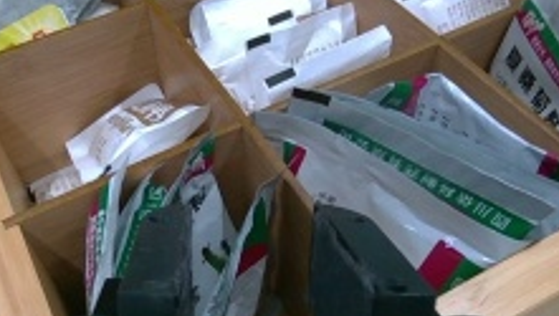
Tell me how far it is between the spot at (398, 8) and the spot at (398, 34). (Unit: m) About 0.008 m.
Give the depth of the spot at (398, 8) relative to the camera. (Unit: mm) Somewhere near 195 mm.
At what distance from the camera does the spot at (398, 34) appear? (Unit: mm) Close to 197 mm.
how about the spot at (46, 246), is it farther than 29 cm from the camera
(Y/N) N
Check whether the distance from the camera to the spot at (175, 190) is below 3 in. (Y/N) N
